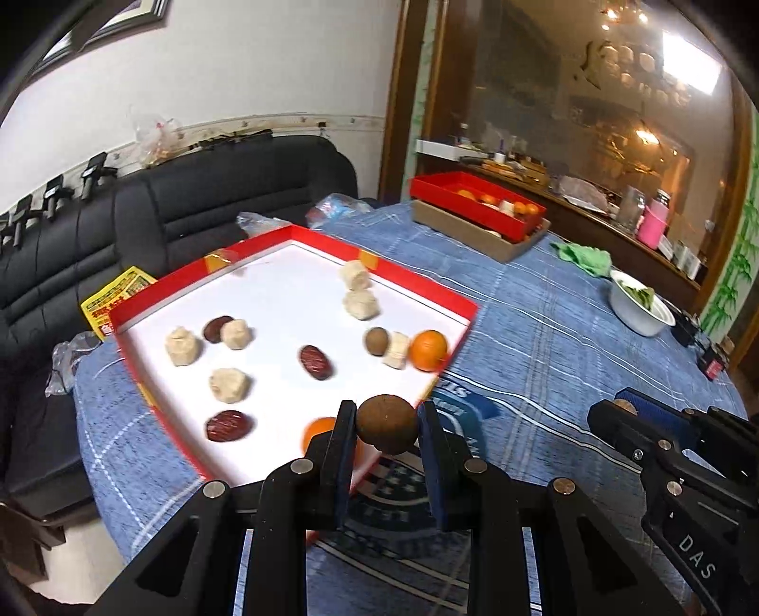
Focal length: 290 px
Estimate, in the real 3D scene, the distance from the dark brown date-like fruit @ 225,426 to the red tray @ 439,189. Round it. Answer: 49 cm
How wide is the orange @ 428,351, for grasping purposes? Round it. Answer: 3 cm
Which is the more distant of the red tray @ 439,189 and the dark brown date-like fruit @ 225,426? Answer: The red tray
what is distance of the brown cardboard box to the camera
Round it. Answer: 44 cm
